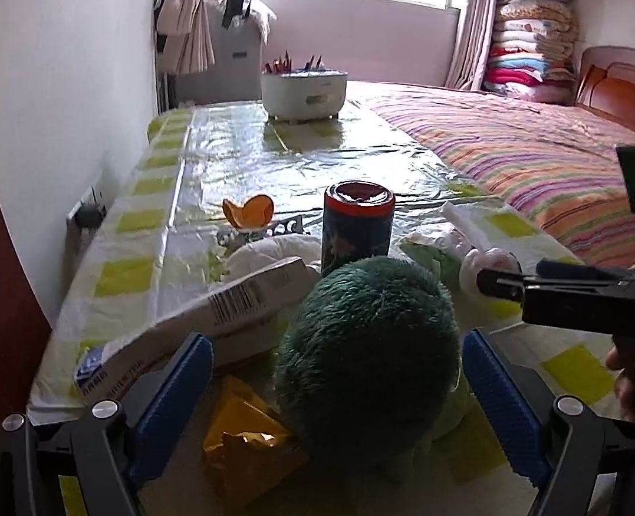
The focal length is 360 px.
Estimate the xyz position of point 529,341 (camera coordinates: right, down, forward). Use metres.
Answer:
(0.167, 0.069, 0.247)

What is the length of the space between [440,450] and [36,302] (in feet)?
1.11

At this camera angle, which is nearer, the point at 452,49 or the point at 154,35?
the point at 154,35

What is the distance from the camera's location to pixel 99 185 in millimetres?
803

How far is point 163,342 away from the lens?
0.578ft

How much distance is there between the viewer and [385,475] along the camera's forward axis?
166 mm

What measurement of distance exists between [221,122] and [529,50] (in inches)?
99.51

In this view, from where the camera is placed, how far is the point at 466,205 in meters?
0.46

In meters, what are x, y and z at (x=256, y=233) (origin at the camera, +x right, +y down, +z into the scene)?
(-0.059, -0.024, 0.347)

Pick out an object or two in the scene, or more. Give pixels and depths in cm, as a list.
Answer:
- white carton (219, 314): 18.8 cm
- green plush toy (366, 355): 12.7 cm
- gold wrapper (243, 449): 13.5 cm

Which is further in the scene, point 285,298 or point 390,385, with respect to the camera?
point 285,298

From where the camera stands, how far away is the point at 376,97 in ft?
3.90

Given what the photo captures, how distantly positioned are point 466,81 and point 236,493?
3.21m

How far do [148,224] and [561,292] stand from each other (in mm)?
395

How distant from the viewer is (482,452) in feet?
0.57

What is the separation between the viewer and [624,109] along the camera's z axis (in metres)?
1.58

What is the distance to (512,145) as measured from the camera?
28.15 inches

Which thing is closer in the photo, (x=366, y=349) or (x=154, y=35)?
(x=366, y=349)
